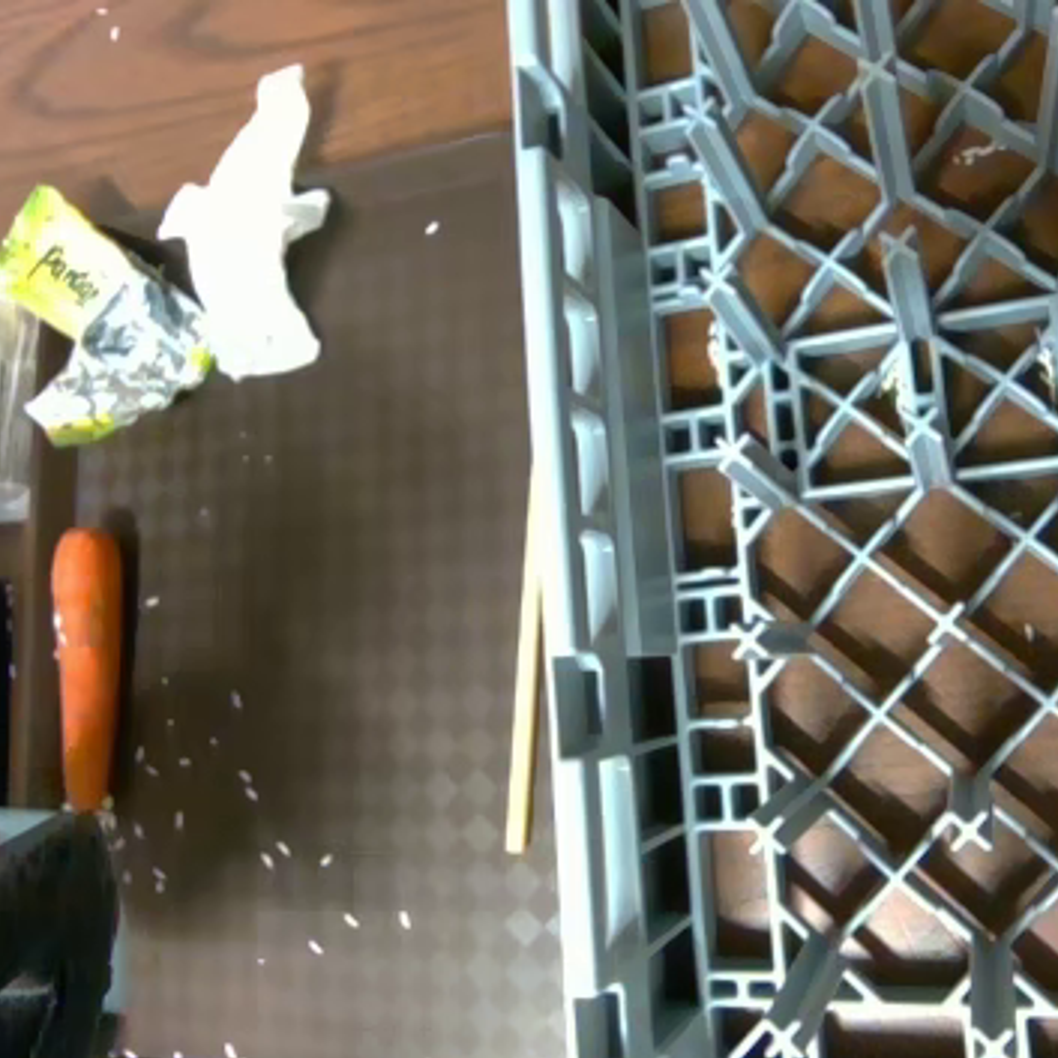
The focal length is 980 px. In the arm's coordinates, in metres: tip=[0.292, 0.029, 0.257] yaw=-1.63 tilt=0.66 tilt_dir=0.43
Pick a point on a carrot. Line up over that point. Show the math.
Carrot: at (85, 579)
Where the gripper would land: (889, 737)
Error right in the picture ~ -0.355 m
Error up in the picture ~ 0.062 m
Picture right, in the arm's axes = (cos(yaw), sin(yaw)) = (cos(-1.63), sin(-1.63)) = (-0.059, -0.998)
Picture up, in the arm's axes = (-sin(yaw), cos(yaw)) = (0.998, -0.059)
Move = error right * picture right + error up * picture up = -0.355 * (-0.059, -0.998) + 0.062 * (0.998, -0.059) = (0.083, 0.351) m
Goal = tip + move = (0.292, 0.029) + (0.083, 0.351) = (0.375, 0.380) m
Length of the move = sqrt(0.083**2 + 0.351**2) = 0.361 m
Lined up before moving (within 0.02 m)? 0.361 >= 0.02, so no
